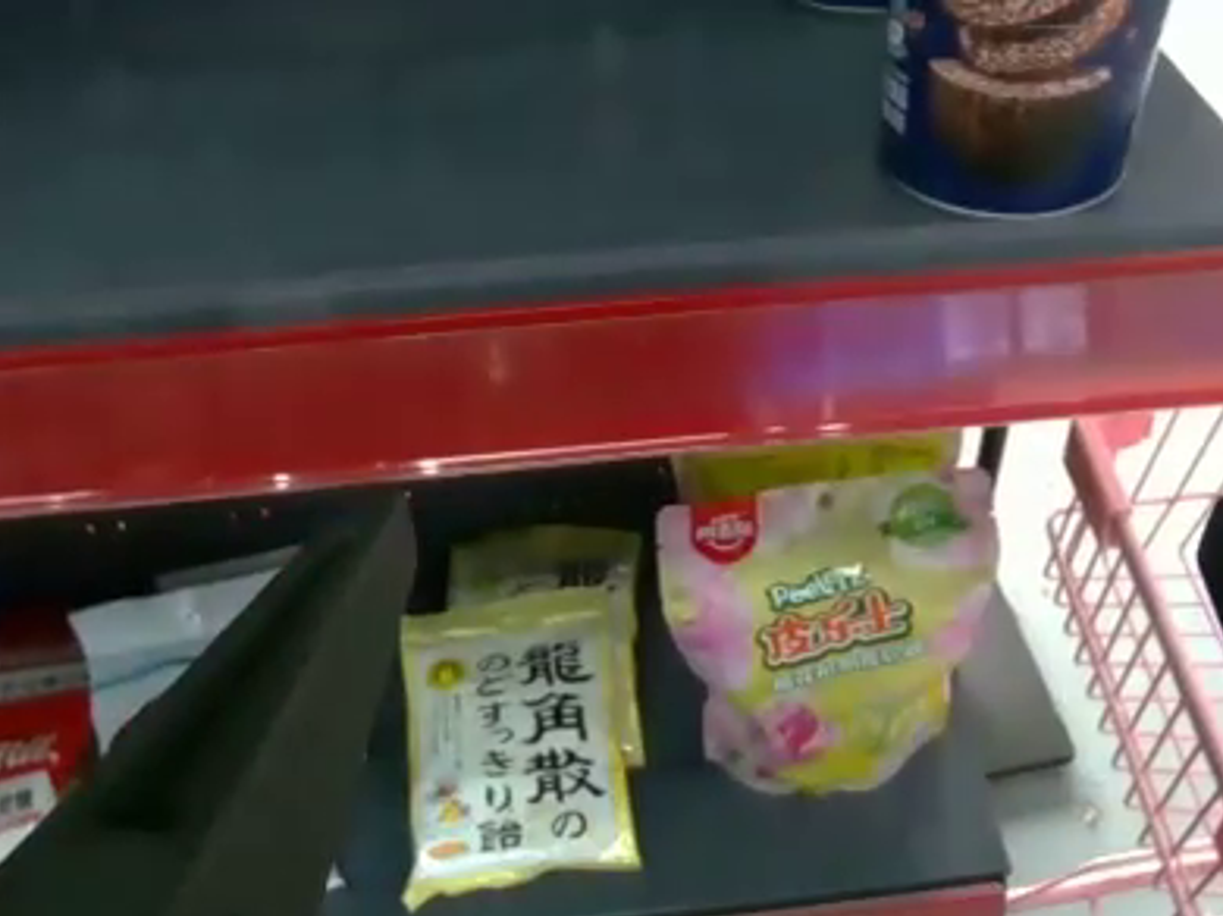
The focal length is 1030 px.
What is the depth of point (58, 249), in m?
0.26
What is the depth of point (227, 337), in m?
0.24
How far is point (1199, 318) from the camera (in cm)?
26.4
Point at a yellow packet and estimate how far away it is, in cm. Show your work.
Position in the image: (509, 663)
Edge pixels: (493, 604), (523, 881)
Size in the image = √((523 - 493)² + (881 - 604)²) = 279 px
Real size ≈ 17.3 cm
Distance = focal length · real size / size in the image = 1030 · 17.3 / 279 = 63.9 cm
